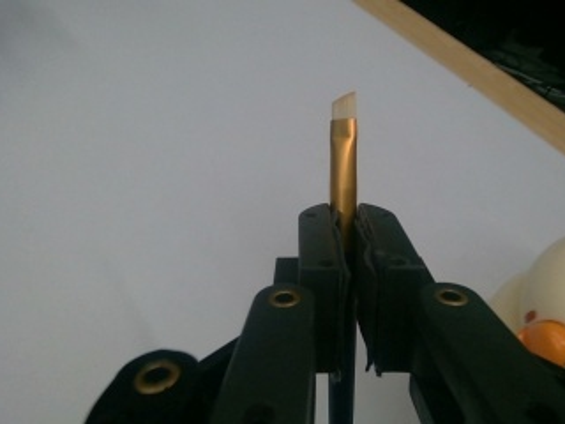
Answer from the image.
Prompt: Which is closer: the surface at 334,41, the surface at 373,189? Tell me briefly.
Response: The surface at 373,189, by the look of it.

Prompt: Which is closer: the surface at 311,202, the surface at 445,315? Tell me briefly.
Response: The surface at 445,315, by the look of it.

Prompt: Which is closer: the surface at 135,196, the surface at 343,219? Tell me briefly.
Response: The surface at 343,219, by the look of it.

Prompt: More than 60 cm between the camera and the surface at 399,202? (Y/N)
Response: N.

